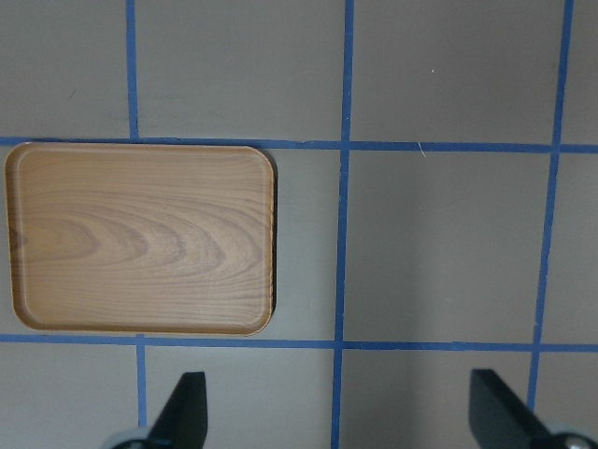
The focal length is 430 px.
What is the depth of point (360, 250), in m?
0.516
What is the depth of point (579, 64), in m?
0.487
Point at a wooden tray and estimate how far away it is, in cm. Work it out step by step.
Pixel: (134, 238)
Endpoints: (10, 235), (272, 241)
Span in the image = √((272 - 10)² + (241 - 235)²) = 262 px
Real span ≈ 31.1 cm
Distance = focal length · real span / span in the image = 430 · 31.1 / 262 = 51.0 cm
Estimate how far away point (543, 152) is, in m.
0.500
